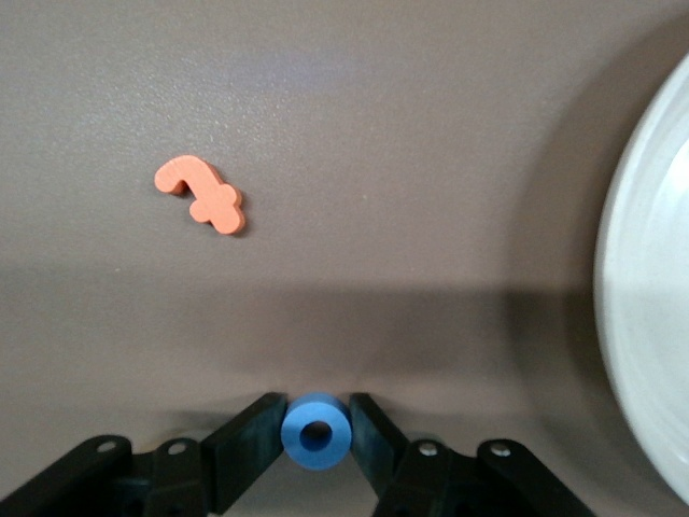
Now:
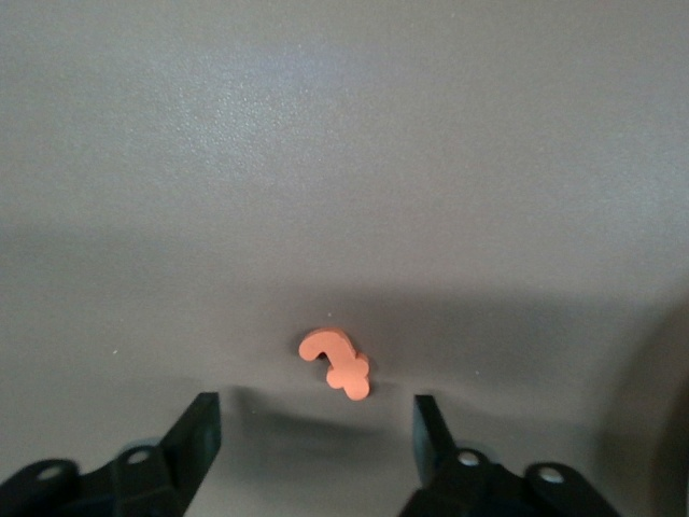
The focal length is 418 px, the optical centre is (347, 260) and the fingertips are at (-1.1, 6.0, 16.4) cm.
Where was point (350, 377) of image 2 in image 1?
[216, 206]
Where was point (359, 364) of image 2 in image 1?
[224, 190]
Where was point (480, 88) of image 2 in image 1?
out of view
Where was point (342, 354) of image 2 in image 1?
[204, 181]
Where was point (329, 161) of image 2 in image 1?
out of view
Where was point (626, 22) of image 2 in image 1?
out of view
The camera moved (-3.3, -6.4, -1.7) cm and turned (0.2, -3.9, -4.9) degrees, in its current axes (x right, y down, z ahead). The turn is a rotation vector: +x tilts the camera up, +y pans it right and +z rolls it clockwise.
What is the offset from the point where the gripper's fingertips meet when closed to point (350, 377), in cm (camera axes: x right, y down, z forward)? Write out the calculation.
Match in image 1: (216, 206)
Lens distortion: small
Corrected for the turn = (216, 206) rotated by (-0.2, 3.9, 4.9) degrees = (252, 199)
Shift in y = 199 - 377 = -178 px
Pixels from centre = 199 - 260 = -61 px
Depth = (focal length * move down - pixels from centre * move ahead) / shift = (418 * (-6.4) - (-61) * (-1.7)) / (-178) = (-2675.2 - 103.7) / (-178) = -2778.9 / (-178) = 15.6 cm
Right of the camera = (x - centre x) * depth / focal length = (350 - 347) * 15.6 / 418 = 0.1 cm
Down from the camera = (y - centre y) * depth / focal length = (377 - 260) * 15.6 / 418 = 4.4 cm
Offset = (right, down, depth) - fingertips = (0.1, 4.4, 15.6) - (-1.1, 6.0, 16.4) = (1.2, -1.6, -0.8) cm
Between the fingers? maybe
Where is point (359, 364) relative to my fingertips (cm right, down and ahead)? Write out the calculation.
Match in image 1: (224, 190)
Lens distortion: small
Corrected for the turn = (224, 190) rotated by (-0.2, 3.9, 4.9) degrees = (261, 184)
Shift in y = 184 - 364 = -180 px
Pixels from centre = 184 - 260 = -76 px
Depth = (focal length * move down - pixels from centre * move ahead) / shift = (418 * (-6.4) - (-76) * (-1.7)) / (-180) = (-2675.2 - 129.2) / (-180) = -2804.4 / (-180) = 15.6 cm
Right of the camera = (x - centre x) * depth / focal length = (359 - 347) * 15.6 / 418 = 0.4 cm
Down from the camera = (y - centre y) * depth / focal length = (364 - 260) * 15.6 / 418 = 3.9 cm
Offset = (right, down, depth) - fingertips = (0.4, 3.9, 15.6) - (-1.1, 6.0, 16.4) = (1.5, -2.1, -0.8) cm
Between the fingers? no
